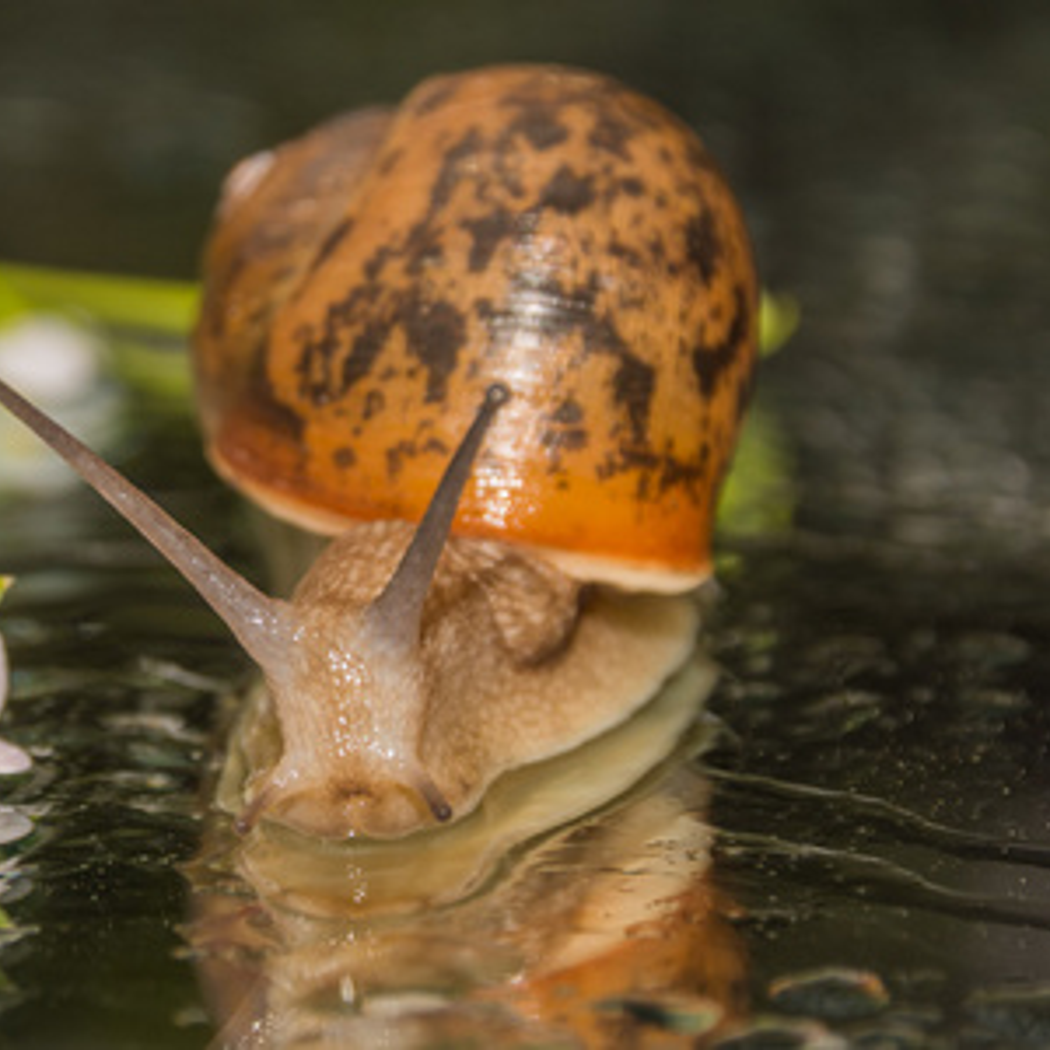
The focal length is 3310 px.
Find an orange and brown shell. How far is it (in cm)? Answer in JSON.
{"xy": [488, 299], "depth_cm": 17.9}
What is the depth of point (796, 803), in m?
0.161
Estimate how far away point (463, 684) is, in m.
0.169
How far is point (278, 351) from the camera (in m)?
0.190
